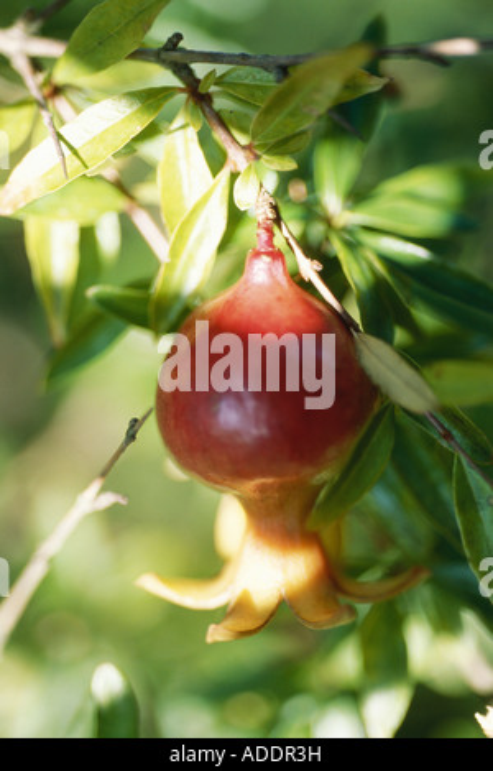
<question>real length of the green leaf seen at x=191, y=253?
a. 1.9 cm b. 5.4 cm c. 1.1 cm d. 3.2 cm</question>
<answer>d. 3.2 cm</answer>
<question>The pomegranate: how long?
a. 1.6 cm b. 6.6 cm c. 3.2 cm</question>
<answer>b. 6.6 cm</answer>
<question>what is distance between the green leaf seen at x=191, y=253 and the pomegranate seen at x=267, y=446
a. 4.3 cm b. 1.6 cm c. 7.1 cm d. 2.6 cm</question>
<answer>a. 4.3 cm</answer>
